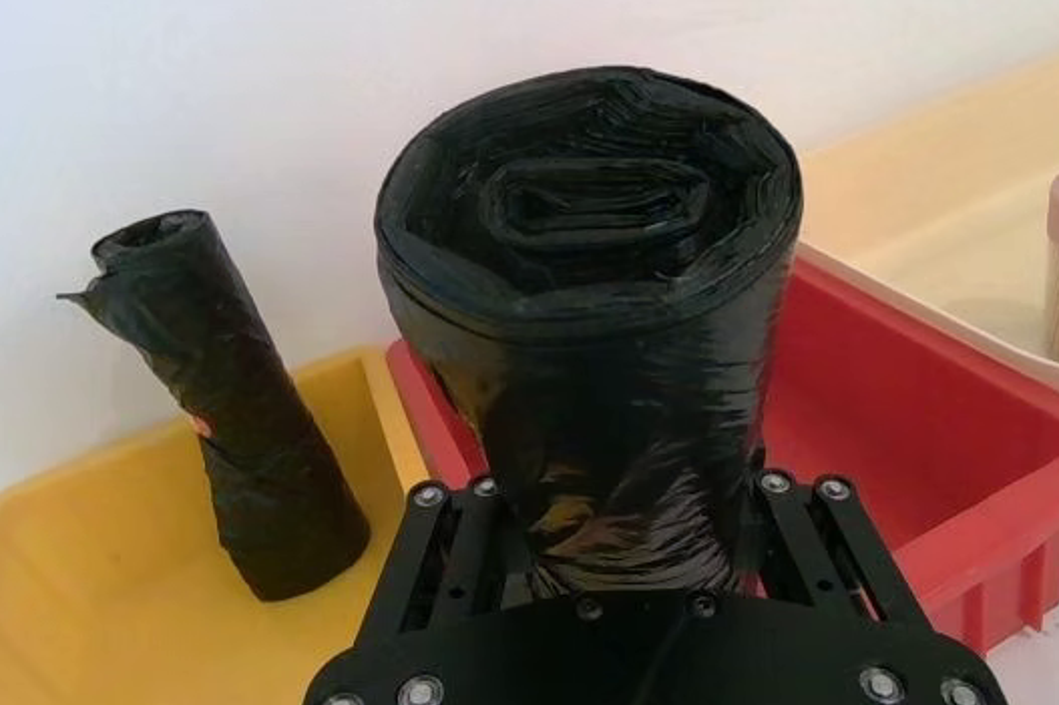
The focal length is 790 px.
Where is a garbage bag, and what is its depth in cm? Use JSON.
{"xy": [171, 296], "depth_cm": 27.4}
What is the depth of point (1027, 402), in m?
0.250
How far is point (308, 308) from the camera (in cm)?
36.1
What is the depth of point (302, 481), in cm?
33.1
